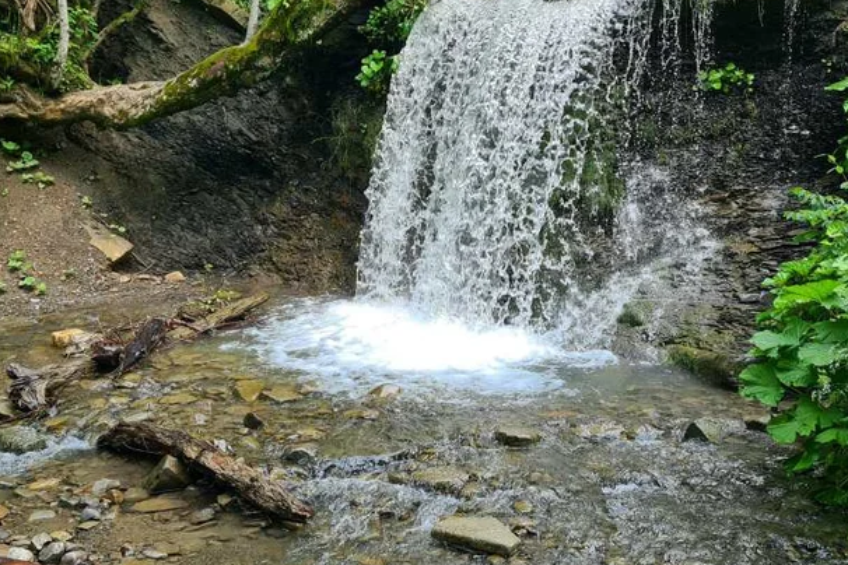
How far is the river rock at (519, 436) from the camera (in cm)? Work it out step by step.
Edge pixels: (493, 434), (540, 437)
True size ≈ 29.3 cm
Apparent size = √((540 - 493)² + (437 - 434)²) = 47 px
Focal length ≈ 770 px
Depth = focal length · true size / apparent size = 770 · 29.3 / 47 = 480.0 cm
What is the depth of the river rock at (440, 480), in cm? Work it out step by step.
Edge pixels: (411, 475), (468, 483)
True size ≈ 31.3 cm
Apparent size = √((468 - 411)² + (483 - 475)²) = 58 px
Depth = focal length · true size / apparent size = 770 · 31.3 / 58 = 415.5 cm
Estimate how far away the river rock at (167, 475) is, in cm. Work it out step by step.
Edge pixels: (145, 481), (190, 481)
True size ≈ 24.3 cm
Apparent size = 190 - 145 = 45 px
Depth = focal length · true size / apparent size = 770 · 24.3 / 45 = 415.8 cm
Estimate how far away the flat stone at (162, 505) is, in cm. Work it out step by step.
Edge pixels: (130, 508), (186, 501)
True size ≈ 29.6 cm
Apparent size = √((186 - 130)² + (508 - 501)²) = 56 px
Depth = focal length · true size / apparent size = 770 · 29.6 / 56 = 407.0 cm
